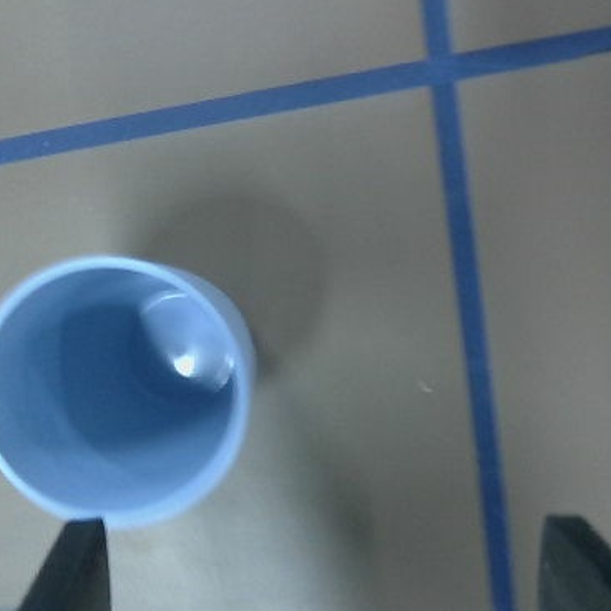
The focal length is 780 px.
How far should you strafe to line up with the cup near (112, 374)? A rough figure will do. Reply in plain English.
8cm to the left, roughly.
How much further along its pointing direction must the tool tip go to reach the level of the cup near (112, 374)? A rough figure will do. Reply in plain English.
15cm ahead.
